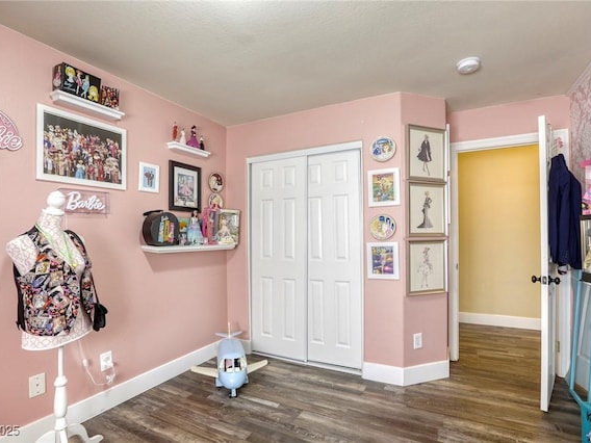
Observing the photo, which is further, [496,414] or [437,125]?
[437,125]

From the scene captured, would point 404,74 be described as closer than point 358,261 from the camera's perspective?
Yes

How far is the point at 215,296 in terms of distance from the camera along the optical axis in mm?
3297

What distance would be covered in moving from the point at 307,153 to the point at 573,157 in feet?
7.40

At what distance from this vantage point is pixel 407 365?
2.63 meters

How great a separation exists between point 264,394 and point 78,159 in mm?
2188

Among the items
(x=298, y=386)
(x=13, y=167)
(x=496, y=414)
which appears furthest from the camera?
(x=298, y=386)

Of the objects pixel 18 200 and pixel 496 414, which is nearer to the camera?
pixel 18 200

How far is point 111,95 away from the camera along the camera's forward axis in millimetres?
2267

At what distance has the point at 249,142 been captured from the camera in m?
3.37

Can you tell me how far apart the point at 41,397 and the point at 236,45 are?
8.10 feet

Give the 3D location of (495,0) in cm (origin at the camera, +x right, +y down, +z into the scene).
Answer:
(101, -112, 160)

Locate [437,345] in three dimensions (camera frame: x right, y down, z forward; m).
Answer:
(1.23, 1.08, 2.74)

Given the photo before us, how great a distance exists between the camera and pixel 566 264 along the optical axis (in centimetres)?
223

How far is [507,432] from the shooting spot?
1976 millimetres

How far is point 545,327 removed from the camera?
83.2 inches

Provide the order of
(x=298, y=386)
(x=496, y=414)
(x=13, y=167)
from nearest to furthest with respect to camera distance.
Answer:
(x=13, y=167)
(x=496, y=414)
(x=298, y=386)

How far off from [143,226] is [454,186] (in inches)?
112

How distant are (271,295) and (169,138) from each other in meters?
1.80

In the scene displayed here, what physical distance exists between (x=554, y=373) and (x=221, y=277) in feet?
9.95

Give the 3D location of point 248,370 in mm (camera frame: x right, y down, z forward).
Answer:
(-408, 1284, 2706)

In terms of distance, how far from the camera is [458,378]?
107 inches

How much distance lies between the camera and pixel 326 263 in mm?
2996
